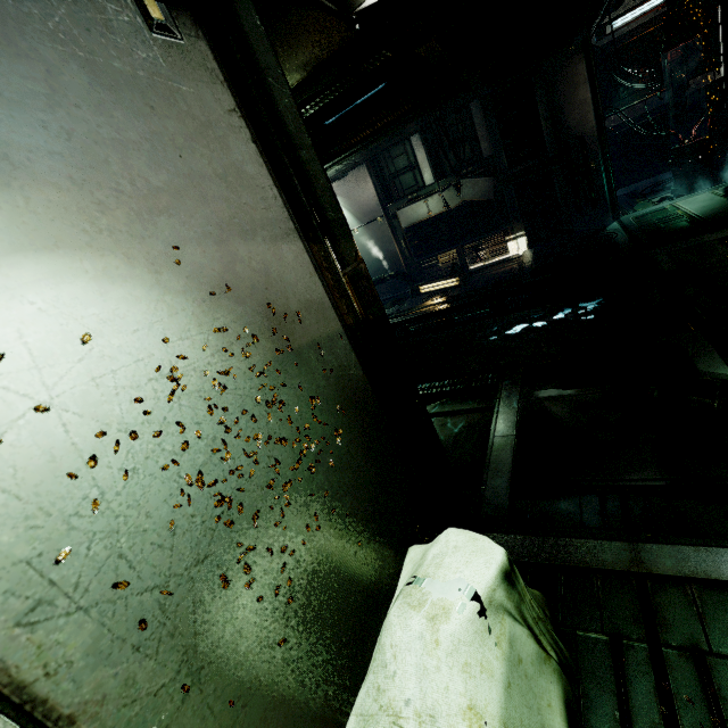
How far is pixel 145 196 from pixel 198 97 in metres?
0.55

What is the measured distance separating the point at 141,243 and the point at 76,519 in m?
0.76

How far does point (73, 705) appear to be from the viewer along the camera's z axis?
2.55 ft

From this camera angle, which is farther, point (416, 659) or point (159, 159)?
point (159, 159)

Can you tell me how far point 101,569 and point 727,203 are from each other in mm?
11298

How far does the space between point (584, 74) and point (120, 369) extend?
1212cm

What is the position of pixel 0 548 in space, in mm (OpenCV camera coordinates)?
(-729, 371, 730)

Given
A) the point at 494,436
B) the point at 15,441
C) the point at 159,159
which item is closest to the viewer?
the point at 15,441

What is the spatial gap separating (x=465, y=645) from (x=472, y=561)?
9.5 inches

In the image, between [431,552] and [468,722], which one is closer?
[468,722]

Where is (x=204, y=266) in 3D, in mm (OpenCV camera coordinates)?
(-551, -335, 1254)

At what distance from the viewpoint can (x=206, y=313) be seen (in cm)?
123

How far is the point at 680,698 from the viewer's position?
1.46 meters

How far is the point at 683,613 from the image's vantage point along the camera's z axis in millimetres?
1688

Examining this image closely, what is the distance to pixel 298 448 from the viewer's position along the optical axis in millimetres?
1472

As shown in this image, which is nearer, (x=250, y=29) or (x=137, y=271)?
(x=137, y=271)

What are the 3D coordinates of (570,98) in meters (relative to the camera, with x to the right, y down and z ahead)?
(5.18, -6.66, 9.12)

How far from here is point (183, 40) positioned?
136 cm

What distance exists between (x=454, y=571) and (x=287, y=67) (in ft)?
14.0

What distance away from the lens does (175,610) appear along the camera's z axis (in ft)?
3.22

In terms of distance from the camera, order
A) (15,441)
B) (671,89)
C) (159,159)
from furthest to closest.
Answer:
(671,89) → (159,159) → (15,441)

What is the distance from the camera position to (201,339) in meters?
1.20

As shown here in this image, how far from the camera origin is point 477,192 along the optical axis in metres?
10.9
